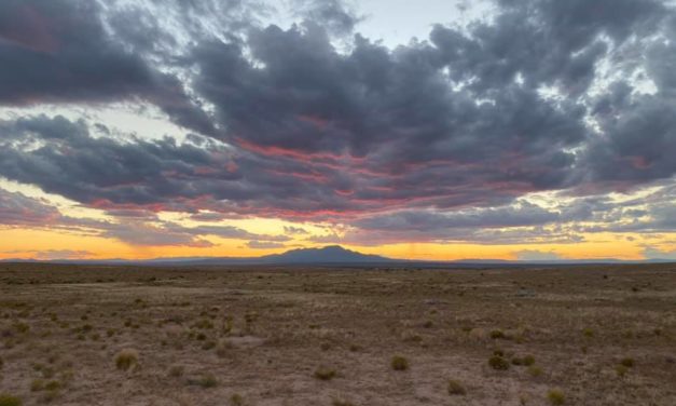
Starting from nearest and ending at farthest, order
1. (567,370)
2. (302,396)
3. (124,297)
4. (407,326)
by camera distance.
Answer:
1. (302,396)
2. (567,370)
3. (407,326)
4. (124,297)

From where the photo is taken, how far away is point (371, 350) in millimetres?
20547

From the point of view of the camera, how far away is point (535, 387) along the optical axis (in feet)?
48.5

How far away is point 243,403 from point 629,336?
20659mm

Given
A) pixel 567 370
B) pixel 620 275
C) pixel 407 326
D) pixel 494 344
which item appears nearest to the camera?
pixel 567 370

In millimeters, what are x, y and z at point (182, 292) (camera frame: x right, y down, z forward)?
(-18529, 10616, 53719)

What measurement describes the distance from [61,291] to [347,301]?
34.8 meters

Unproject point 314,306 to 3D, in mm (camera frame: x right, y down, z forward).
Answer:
(-1991, 8643, 37781)

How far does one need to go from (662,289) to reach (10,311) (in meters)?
62.0

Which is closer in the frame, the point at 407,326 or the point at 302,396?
the point at 302,396

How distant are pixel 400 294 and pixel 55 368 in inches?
1493

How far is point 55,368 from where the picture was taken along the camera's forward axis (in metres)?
16.8

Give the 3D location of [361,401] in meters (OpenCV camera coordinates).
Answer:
(0.71, 5.89, 13.41)

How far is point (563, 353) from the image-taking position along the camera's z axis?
773 inches

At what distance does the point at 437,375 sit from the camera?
643 inches

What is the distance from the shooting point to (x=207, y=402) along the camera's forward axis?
1329 centimetres

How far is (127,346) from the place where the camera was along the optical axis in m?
21.5

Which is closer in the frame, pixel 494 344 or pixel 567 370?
pixel 567 370

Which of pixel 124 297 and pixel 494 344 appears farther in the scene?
pixel 124 297

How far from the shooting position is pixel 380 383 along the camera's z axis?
49.9 ft

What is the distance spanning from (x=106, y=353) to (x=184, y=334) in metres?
5.34

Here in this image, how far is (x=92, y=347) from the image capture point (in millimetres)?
20969

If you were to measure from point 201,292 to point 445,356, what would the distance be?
134 feet
